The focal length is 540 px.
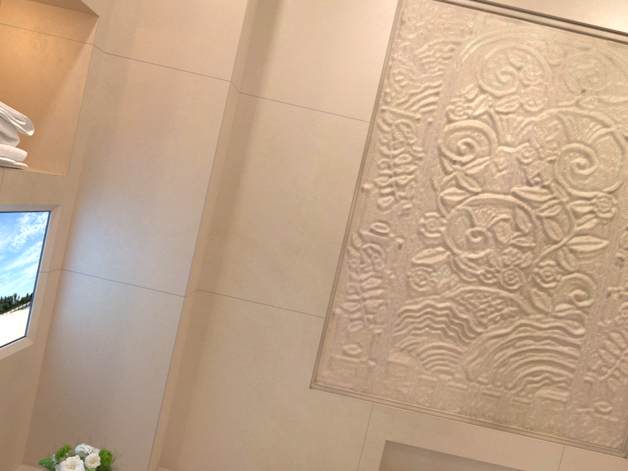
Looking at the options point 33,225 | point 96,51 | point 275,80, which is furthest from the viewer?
point 275,80

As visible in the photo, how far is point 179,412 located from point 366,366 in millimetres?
626

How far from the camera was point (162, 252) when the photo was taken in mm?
1590

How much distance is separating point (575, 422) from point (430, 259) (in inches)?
28.6

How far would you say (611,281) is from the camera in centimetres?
177

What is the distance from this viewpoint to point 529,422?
1.79 m

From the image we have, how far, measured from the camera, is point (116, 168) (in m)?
1.58

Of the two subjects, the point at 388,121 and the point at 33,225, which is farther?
the point at 388,121

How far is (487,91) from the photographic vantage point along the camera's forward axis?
5.69ft

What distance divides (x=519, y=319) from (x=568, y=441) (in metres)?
0.43

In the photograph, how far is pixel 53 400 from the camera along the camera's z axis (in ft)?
5.30

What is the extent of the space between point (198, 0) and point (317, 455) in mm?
1450

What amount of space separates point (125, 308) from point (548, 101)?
1.46 metres

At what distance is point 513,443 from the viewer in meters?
1.77

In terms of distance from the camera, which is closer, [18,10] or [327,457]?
[18,10]

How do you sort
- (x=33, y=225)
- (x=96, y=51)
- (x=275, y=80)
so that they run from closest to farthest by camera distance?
1. (x=33, y=225)
2. (x=96, y=51)
3. (x=275, y=80)

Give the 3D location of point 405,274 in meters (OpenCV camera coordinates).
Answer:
(0.30, 0.13, 1.77)

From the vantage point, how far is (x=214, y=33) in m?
1.56

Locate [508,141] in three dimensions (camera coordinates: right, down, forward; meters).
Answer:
(0.62, -0.30, 1.75)

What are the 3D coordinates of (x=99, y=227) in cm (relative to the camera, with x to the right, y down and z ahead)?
(-63, -2, 159)

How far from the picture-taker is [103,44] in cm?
154

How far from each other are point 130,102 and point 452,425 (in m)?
1.42

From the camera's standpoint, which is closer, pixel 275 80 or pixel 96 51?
pixel 96 51
